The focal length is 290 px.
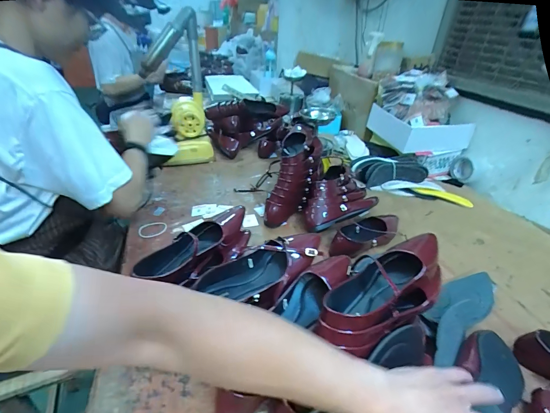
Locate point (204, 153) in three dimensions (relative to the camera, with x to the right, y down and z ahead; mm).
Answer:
(-288, -216, 1201)

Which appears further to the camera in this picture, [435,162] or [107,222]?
[435,162]

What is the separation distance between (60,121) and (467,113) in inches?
50.57

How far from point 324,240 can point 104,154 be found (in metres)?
0.54

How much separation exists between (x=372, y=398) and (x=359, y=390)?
0.01 meters

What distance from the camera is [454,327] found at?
511mm

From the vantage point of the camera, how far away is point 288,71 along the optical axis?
6.470ft

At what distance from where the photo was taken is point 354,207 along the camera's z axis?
809mm

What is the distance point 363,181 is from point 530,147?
0.52 metres

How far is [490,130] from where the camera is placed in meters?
1.10

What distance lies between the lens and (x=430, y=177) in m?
1.19

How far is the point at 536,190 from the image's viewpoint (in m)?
0.93

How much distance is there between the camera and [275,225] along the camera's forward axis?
0.83m

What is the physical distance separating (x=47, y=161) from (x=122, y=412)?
415 mm

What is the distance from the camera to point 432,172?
3.885ft

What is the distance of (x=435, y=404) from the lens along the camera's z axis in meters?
0.30

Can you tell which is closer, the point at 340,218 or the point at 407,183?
the point at 340,218

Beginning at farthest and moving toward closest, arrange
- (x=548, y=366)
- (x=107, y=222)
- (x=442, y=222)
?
(x=442, y=222), (x=107, y=222), (x=548, y=366)

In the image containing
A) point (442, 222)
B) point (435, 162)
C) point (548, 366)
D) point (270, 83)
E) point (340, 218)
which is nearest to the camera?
point (548, 366)

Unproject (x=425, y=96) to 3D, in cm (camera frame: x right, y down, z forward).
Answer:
(58.9, -42.7, 114.5)

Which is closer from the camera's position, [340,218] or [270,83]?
[340,218]

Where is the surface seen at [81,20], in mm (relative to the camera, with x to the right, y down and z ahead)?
(-414, -397, 627)

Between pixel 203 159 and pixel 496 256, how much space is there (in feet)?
3.39
